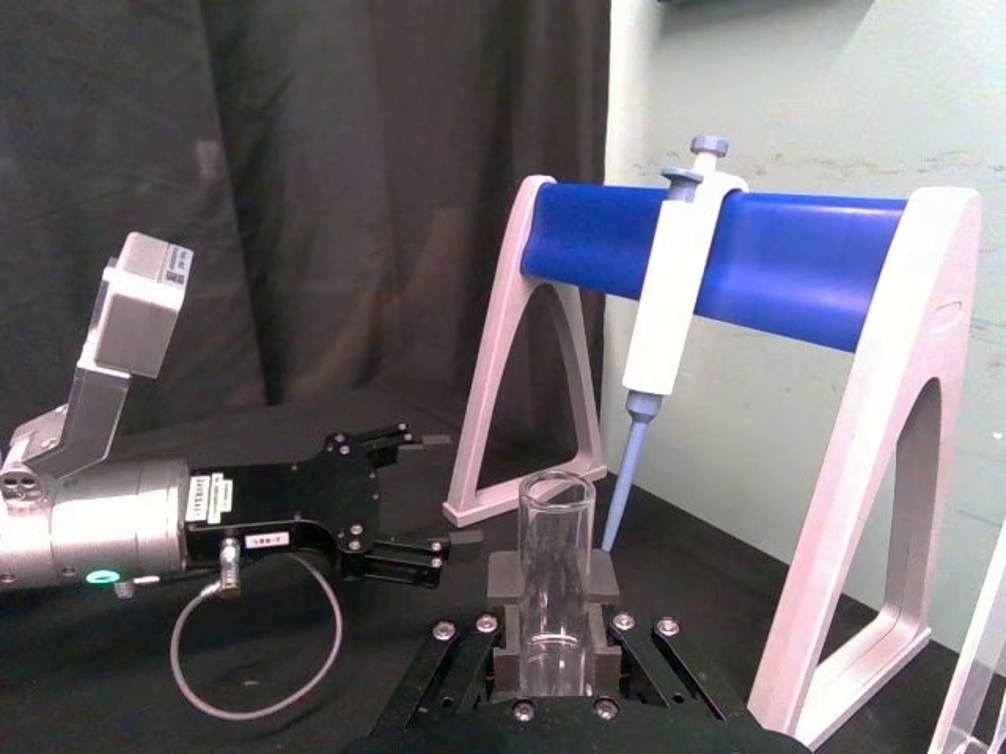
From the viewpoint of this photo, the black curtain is 723 millimetres away.
